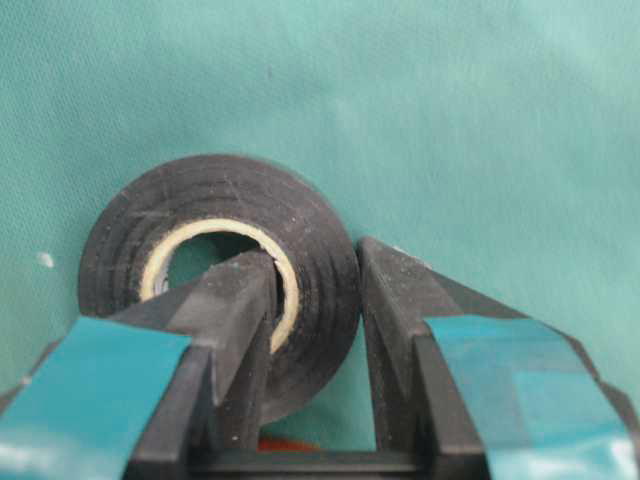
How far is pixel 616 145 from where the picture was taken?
6.37 inches

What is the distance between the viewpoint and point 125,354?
0.277 feet

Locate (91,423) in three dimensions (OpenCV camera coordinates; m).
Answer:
(-0.025, 0.021, 0.071)

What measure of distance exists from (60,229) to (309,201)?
0.226ft

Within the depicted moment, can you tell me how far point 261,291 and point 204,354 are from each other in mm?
39

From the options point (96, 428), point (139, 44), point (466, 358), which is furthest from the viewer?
point (139, 44)

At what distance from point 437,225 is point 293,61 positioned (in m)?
0.055

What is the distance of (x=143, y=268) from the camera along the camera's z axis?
141mm

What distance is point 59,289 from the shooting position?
166 mm

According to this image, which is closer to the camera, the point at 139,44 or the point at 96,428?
the point at 96,428

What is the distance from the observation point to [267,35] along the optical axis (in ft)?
0.519

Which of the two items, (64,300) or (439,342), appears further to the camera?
(64,300)

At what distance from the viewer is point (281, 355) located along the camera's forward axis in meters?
0.146

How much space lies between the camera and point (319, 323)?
14.6 cm

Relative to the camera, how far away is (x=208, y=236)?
16.1 cm

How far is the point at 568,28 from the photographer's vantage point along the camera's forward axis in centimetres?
15.8

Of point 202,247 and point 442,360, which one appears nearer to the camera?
point 442,360

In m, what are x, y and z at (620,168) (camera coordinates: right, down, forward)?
(0.079, -0.017, 0.162)

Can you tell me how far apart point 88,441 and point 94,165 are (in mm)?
106

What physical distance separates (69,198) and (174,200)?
0.040 m

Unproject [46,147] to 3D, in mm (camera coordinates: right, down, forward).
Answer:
(-67, -22, 161)

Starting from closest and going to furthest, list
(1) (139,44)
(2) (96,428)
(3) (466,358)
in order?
(2) (96,428) < (3) (466,358) < (1) (139,44)

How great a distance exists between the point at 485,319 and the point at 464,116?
73 mm
